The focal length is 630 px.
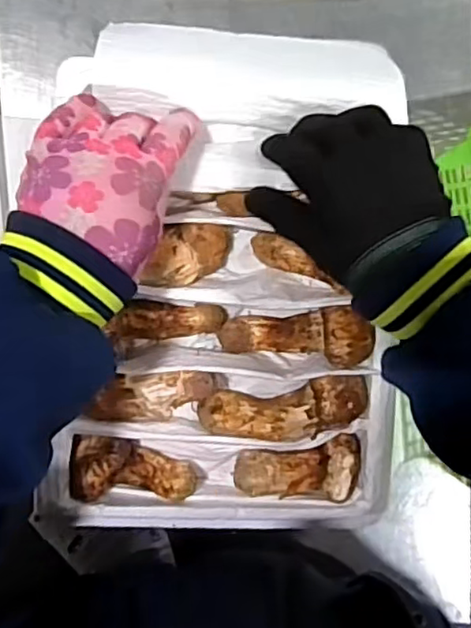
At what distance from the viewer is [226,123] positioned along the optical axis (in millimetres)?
402

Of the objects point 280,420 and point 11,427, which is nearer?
point 11,427

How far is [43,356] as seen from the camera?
0.985 feet

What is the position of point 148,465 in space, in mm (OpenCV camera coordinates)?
(-57, 97, 422)

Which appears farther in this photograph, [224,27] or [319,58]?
[224,27]

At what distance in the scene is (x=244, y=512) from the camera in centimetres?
42.4

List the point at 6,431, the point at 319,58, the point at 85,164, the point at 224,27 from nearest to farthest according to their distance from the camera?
the point at 6,431 < the point at 85,164 < the point at 319,58 < the point at 224,27

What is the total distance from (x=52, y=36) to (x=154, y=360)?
280 mm

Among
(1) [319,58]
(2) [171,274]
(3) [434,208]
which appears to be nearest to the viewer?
(3) [434,208]

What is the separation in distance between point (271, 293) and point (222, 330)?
4.0 centimetres

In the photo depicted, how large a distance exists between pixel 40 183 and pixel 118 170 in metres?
0.044

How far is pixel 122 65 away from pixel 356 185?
0.169m

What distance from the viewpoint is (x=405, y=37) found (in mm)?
517

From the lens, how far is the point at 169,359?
406 millimetres

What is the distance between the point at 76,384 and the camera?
31.6 cm

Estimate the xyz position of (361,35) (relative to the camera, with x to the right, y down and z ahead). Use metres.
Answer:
(0.107, -0.235, 0.511)

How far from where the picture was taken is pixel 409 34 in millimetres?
519

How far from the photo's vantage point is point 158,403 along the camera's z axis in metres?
0.406

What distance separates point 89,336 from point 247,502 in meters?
0.175

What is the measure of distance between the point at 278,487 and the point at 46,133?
26.4cm

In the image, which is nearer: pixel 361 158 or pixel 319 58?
pixel 361 158

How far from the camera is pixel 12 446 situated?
0.953 ft

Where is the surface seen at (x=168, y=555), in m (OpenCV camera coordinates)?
(-0.054, 0.193, 0.531)
